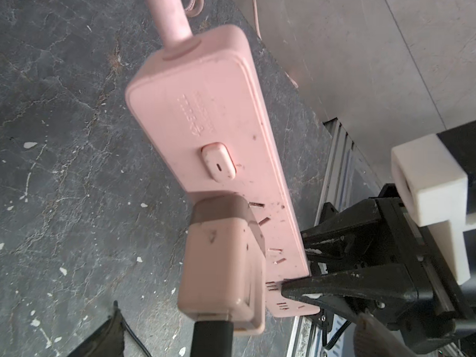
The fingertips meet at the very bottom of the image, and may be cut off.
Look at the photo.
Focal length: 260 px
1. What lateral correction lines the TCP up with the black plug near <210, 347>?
1 cm left
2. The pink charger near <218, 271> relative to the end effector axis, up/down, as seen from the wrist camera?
2 cm up
